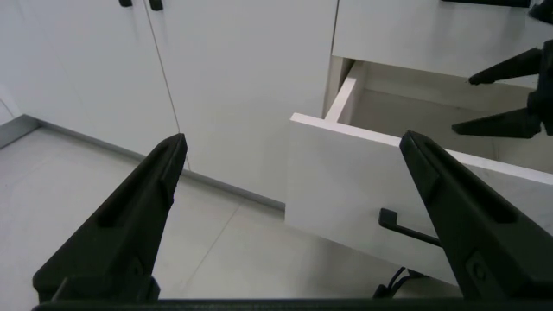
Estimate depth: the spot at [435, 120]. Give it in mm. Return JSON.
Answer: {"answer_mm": 579}
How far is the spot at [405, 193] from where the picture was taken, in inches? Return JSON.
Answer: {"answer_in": 13.2}
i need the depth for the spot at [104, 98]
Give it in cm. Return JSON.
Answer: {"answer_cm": 75.7}
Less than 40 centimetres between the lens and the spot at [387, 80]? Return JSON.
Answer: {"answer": false}
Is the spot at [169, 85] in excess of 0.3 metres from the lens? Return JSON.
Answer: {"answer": true}
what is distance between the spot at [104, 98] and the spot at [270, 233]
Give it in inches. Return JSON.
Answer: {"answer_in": 23.0}
